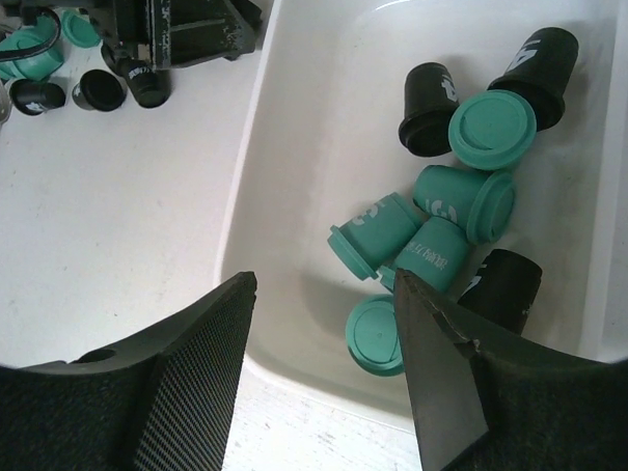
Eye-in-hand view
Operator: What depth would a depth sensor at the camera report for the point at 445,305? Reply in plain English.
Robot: From the viewpoint of this photo, the point at 445,305 is 10.4 cm away.
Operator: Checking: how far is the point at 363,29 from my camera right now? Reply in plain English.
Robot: In camera coordinates, the point at 363,29 has a depth of 26.0 cm.
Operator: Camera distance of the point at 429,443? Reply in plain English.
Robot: From where the picture was taken, the point at 429,443 is about 9.9 cm away.
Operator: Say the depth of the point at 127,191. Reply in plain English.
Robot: Seen from the camera, the point at 127,191 lies at a depth of 34.9 cm.
